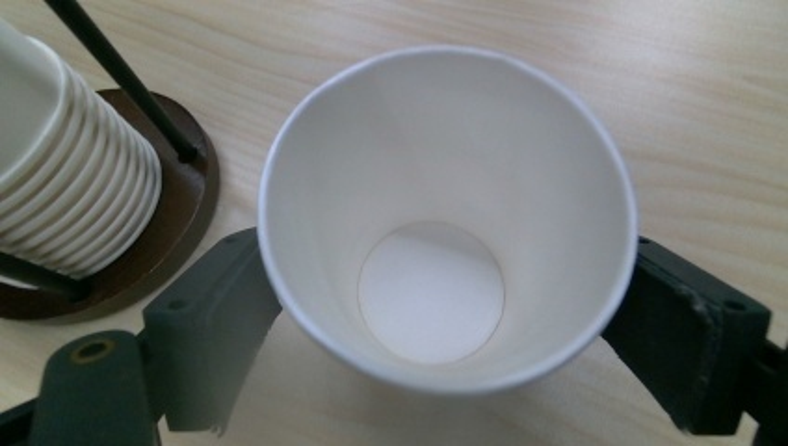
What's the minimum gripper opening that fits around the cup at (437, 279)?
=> In reality, the cup at (437, 279) is 0.064m wide.
